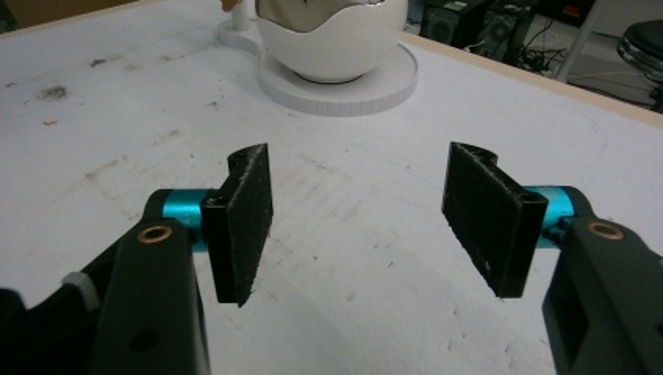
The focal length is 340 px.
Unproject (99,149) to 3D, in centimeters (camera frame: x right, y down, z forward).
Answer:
(-18.4, -3.0, 26.8)

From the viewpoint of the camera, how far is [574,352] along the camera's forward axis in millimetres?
65

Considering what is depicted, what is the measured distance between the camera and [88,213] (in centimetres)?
22.2

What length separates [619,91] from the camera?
1.662 metres

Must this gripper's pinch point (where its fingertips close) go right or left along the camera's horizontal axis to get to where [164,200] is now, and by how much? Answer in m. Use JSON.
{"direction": "left", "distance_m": 0.050}

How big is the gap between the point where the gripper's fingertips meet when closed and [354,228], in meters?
0.107

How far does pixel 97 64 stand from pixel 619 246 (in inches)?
17.95

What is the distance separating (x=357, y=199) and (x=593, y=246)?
6.79 inches

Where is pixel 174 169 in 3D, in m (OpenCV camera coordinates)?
(-0.117, -0.013, 0.253)

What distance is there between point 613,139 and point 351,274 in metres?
0.267

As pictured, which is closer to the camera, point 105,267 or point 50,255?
point 105,267

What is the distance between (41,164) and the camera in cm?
25.3

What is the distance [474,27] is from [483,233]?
1.682 m

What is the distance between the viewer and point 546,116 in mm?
313

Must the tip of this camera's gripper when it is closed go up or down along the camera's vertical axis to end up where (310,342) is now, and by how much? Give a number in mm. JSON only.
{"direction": "down", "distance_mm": 71}

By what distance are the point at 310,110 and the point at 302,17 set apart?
9.0 centimetres

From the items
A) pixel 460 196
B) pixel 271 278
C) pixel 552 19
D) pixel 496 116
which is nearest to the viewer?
pixel 460 196

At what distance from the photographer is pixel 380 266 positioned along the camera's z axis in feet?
0.653

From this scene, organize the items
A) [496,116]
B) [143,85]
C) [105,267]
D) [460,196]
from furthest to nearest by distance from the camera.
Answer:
[143,85], [496,116], [460,196], [105,267]

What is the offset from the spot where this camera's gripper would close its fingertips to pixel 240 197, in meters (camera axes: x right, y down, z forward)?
(-0.031, -0.004, -0.029)

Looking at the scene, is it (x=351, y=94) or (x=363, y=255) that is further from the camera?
(x=351, y=94)

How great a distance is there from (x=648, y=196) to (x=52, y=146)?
0.454 metres

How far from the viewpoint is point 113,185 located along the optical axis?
0.240 meters

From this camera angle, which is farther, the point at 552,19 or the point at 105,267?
the point at 552,19

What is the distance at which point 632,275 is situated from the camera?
6.0cm

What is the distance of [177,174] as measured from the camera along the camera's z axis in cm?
24.9

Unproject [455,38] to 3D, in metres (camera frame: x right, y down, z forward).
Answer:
(0.534, -0.638, 1.448)
